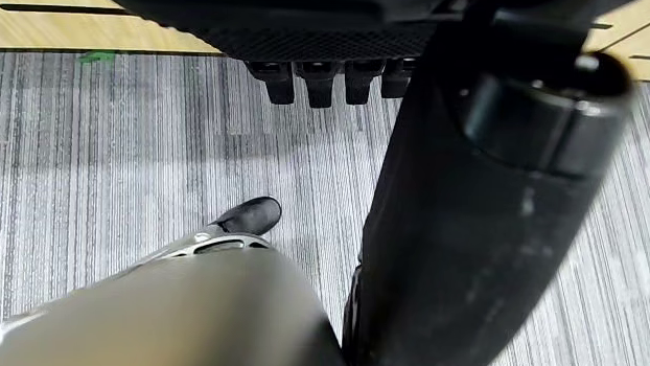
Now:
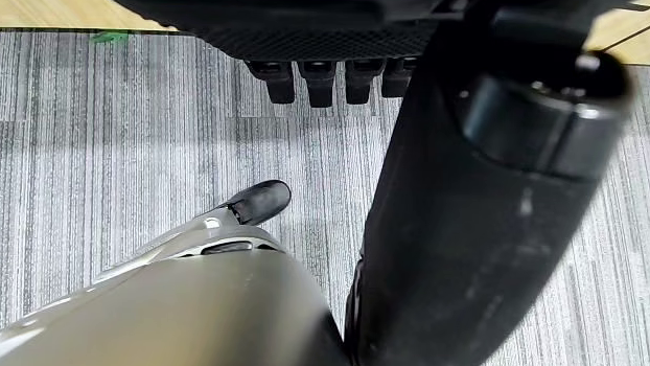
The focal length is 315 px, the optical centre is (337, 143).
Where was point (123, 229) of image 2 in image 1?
[109, 252]
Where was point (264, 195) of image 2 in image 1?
[255, 212]
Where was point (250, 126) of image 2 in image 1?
[239, 143]
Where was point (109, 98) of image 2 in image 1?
[95, 118]
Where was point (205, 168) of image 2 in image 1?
[194, 187]
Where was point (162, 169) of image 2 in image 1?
[150, 189]
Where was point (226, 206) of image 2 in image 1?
[216, 224]
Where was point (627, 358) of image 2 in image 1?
[614, 362]
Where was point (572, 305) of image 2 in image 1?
[558, 312]
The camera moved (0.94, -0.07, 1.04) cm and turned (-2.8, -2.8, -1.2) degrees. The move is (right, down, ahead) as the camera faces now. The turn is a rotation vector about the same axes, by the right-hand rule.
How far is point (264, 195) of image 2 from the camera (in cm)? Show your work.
Same point in image 1: (255, 212)
Lens distortion: small
Corrected for the turn = (255, 212) rotated by (2.8, 2.8, 1.2) degrees = (271, 194)
Parallax in x = 271 - 264 = 7 px, too small to triangulate
Estimated depth ≈ 58.7 cm
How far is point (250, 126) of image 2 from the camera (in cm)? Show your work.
Same point in image 1: (239, 143)
Lens distortion: small
Corrected for the turn = (239, 143) rotated by (2.8, 2.8, 1.2) degrees = (256, 126)
Parallax in x = 256 - 250 = 6 px, too small to triangulate
Estimated depth ≈ 61.8 cm
